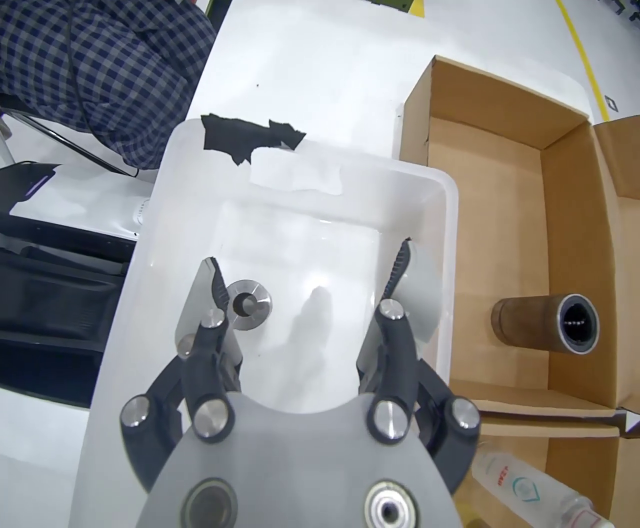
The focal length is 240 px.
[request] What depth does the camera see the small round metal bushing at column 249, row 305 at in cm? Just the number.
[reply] 18.2
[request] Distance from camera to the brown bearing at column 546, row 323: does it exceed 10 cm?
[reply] yep
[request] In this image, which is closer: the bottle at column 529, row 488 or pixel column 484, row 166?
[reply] bottle at column 529, row 488
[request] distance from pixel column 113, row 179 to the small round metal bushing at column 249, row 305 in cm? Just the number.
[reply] 51.0
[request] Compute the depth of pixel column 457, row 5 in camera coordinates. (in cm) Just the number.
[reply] 35.6
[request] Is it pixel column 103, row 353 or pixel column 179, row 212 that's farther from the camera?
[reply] pixel column 103, row 353
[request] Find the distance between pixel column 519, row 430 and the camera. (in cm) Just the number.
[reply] 16.5
